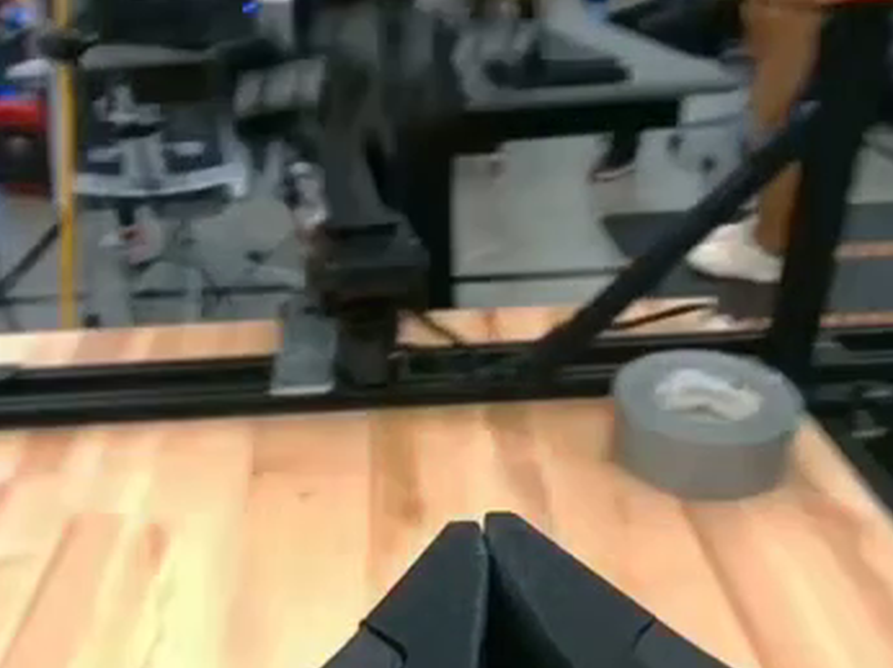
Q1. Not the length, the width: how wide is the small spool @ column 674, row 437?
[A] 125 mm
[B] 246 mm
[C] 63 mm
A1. [A]

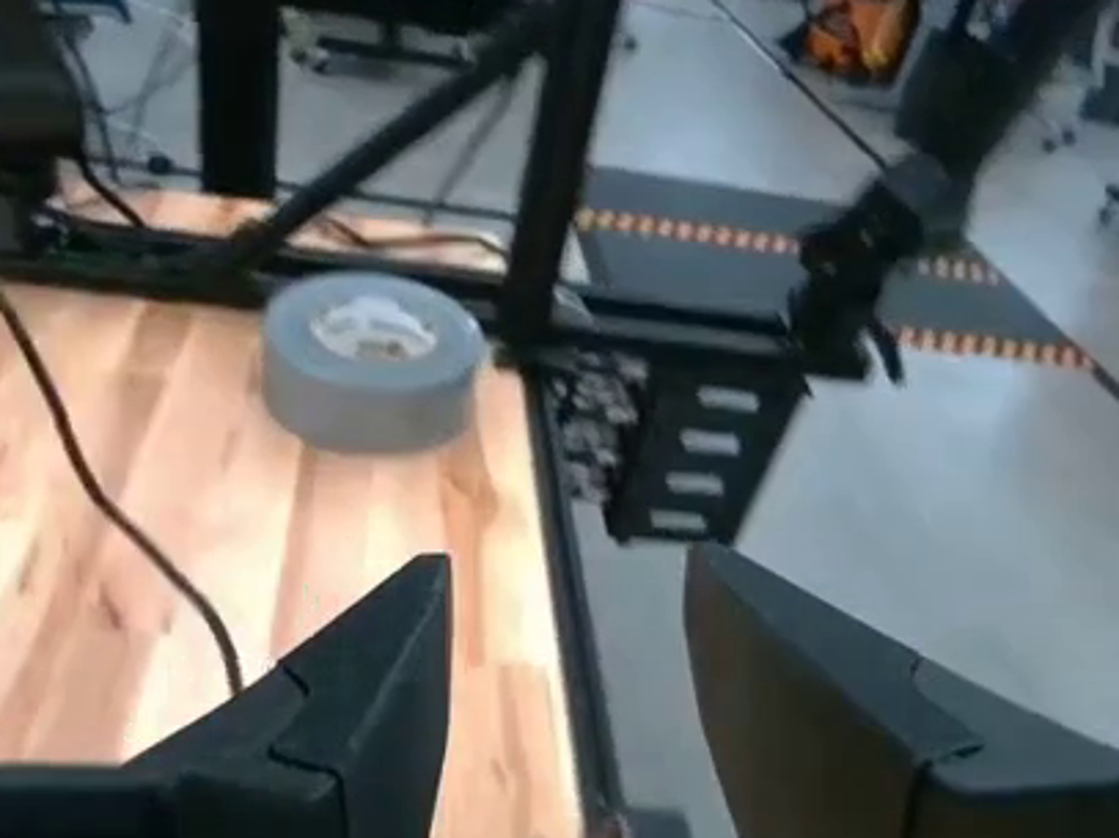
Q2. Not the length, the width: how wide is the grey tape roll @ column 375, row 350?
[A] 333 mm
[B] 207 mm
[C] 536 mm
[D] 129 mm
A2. [D]

